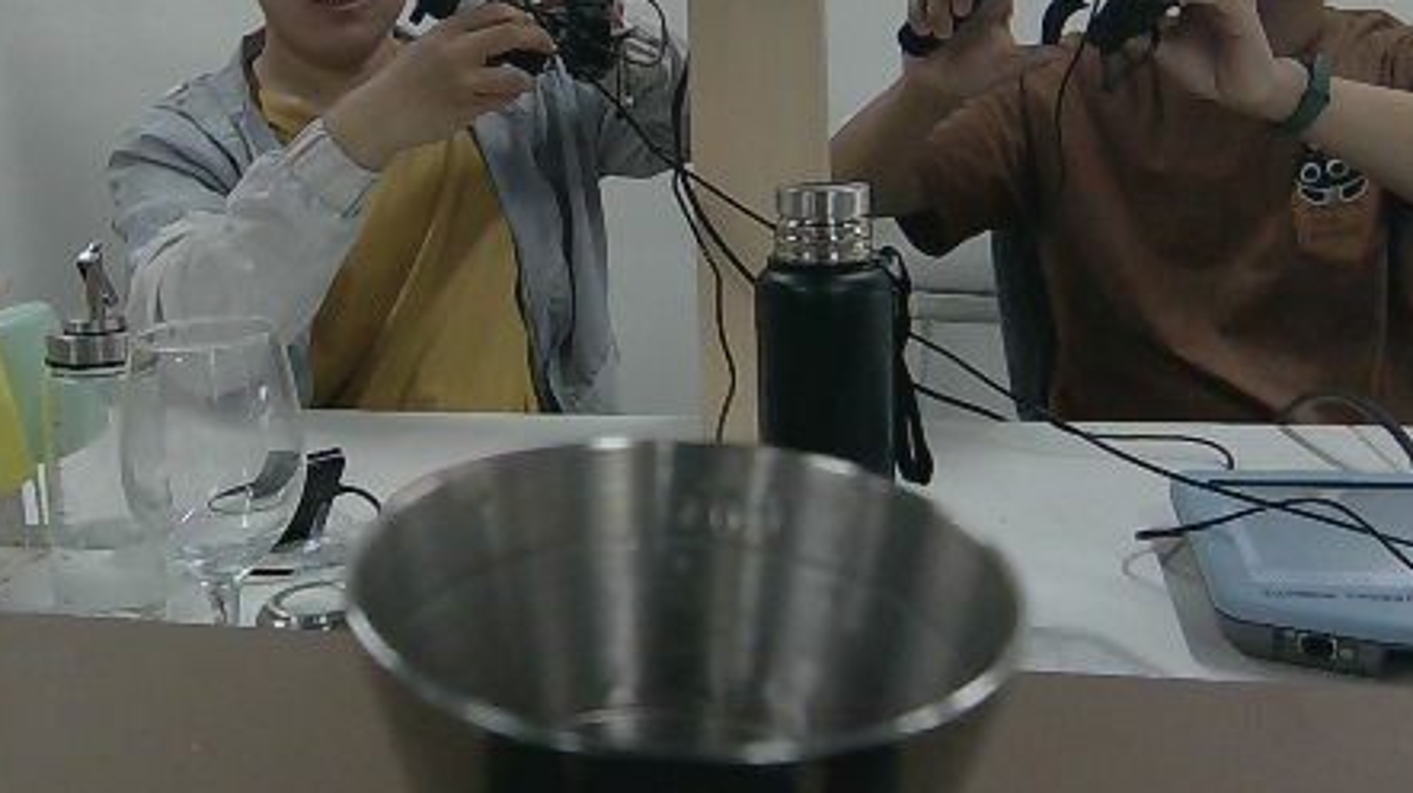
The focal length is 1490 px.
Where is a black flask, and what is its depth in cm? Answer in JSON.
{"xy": [826, 292], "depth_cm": 74.2}
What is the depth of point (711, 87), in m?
1.07
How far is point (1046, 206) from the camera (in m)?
1.48
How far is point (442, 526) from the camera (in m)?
0.29
